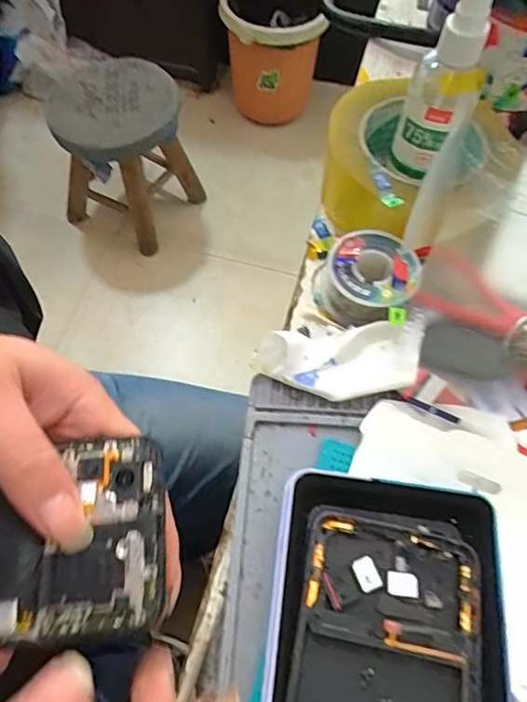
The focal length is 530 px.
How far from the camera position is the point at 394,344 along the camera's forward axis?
0.975ft

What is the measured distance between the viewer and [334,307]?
0.325 metres

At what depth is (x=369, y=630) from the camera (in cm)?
22.1

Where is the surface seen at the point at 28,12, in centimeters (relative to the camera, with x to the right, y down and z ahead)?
(-60.7, -87.4, 136.3)

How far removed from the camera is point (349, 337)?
0.305 metres

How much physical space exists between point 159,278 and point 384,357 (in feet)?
3.344

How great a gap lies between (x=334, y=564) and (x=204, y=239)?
1156 mm

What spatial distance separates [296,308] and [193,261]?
0.974m

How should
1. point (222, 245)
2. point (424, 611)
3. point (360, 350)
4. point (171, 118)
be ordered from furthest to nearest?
point (222, 245) > point (171, 118) > point (360, 350) > point (424, 611)

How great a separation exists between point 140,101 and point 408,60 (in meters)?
0.751

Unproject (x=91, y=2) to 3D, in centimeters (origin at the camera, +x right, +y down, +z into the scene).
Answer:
(-42.1, -85.4, 129.3)

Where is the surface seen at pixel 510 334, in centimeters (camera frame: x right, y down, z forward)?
(13.4, -0.9, 28.6)

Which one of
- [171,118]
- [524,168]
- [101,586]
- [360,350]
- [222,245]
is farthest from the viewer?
[222,245]

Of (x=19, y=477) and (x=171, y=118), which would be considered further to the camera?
(x=171, y=118)

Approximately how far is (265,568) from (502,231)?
0.760 feet

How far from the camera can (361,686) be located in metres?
0.213

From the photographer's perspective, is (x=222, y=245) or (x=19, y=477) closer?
(x=19, y=477)

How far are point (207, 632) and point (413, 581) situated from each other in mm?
97

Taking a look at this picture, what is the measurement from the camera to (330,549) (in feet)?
0.777

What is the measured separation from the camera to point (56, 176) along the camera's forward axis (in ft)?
5.159

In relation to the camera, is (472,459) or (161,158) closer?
(472,459)

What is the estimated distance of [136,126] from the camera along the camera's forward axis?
1.058 meters

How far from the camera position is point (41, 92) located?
1.459 meters
